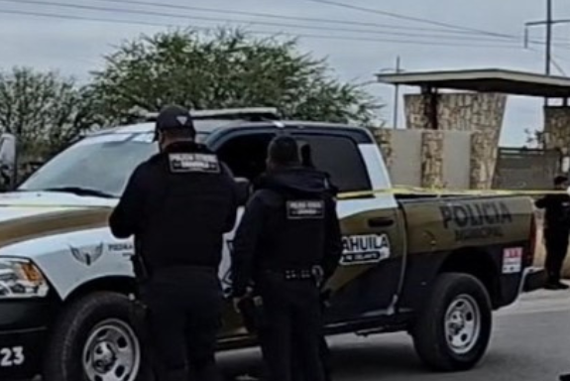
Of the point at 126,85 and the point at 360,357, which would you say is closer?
the point at 360,357

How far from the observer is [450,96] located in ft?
142

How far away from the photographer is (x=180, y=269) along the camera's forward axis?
689cm

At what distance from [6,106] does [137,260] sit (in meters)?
37.7

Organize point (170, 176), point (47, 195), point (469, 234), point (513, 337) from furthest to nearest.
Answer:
point (513, 337) > point (469, 234) > point (47, 195) > point (170, 176)

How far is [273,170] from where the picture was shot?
7.62 meters

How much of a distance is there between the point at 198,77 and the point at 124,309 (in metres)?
35.6

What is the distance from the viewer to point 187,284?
687cm

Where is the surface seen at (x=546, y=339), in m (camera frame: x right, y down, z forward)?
(2.52, 1.44, 13.08)

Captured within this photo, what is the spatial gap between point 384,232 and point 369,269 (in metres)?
0.32

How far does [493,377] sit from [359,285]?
151 centimetres

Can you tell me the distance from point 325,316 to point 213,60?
35.4 metres

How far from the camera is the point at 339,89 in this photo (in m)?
46.7

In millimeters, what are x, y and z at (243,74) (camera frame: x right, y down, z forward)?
(-1347, -3736, 44461)

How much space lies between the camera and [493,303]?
11.2m

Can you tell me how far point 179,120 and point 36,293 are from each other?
5.30 ft

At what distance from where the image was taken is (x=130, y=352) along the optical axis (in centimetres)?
840

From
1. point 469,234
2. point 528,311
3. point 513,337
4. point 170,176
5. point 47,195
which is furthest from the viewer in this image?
point 528,311

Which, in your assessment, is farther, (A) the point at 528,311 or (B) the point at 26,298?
(A) the point at 528,311

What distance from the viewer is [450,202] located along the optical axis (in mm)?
10744

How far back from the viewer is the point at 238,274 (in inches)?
292

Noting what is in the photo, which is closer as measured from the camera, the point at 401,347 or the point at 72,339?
the point at 72,339

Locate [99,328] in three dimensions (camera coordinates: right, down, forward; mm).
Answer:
(-1109, 827, 8155)
